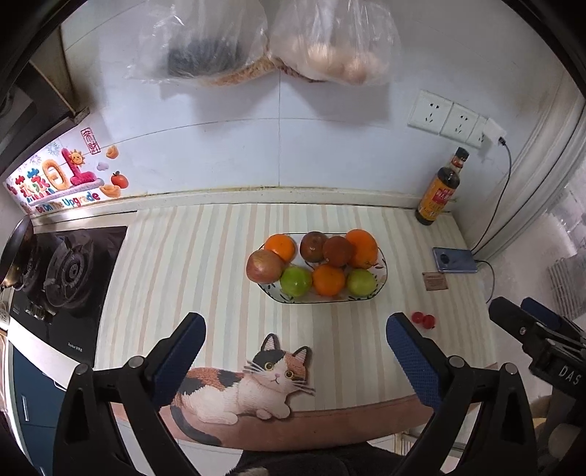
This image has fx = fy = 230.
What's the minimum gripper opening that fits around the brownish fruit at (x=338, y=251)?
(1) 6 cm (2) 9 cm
(1) 6 cm
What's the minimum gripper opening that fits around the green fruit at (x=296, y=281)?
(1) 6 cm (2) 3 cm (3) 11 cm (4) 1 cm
(1) 6 cm
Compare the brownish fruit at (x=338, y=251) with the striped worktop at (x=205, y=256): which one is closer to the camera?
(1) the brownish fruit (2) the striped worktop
(1) the brownish fruit
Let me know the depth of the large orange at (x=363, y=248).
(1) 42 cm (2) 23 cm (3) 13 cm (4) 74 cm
(1) 42 cm
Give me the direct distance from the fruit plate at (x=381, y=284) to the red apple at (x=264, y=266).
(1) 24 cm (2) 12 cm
(1) 24 cm
